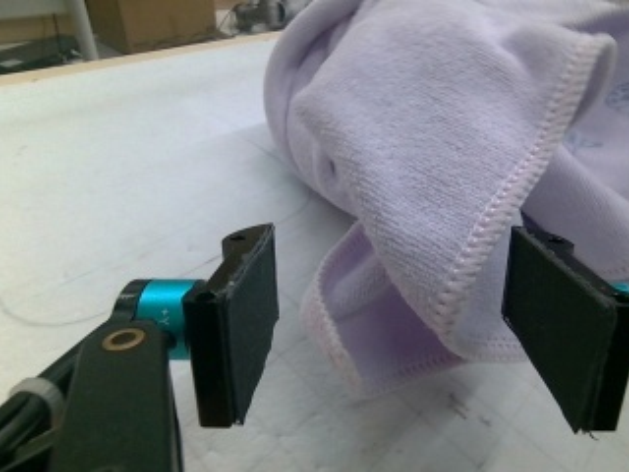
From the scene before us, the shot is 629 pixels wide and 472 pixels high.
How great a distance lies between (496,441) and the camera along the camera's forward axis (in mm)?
130

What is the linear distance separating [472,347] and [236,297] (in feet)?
0.202

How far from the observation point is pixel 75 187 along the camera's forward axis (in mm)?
219

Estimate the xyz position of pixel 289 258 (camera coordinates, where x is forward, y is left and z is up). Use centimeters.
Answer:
(18.8, 1.0, -1.0)

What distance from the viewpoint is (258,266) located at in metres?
0.086

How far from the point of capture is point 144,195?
0.711ft

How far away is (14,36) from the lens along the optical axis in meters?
1.942

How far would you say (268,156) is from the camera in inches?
9.95

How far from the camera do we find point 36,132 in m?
0.258

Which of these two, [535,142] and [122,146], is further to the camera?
[122,146]

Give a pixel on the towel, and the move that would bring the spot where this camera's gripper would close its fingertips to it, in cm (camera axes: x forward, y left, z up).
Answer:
(443, 256), offset (-2.2, -0.8, 0.2)

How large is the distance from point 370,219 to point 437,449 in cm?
8.0

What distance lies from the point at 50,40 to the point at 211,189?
2209 mm

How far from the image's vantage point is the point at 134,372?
5.9cm

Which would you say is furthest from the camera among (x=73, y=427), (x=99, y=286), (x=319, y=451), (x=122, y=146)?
(x=122, y=146)

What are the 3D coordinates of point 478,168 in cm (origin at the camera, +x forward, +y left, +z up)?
(9.6, -3.8, 1.6)

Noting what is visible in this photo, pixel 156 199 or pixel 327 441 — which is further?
pixel 156 199

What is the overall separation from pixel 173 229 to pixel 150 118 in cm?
11.5
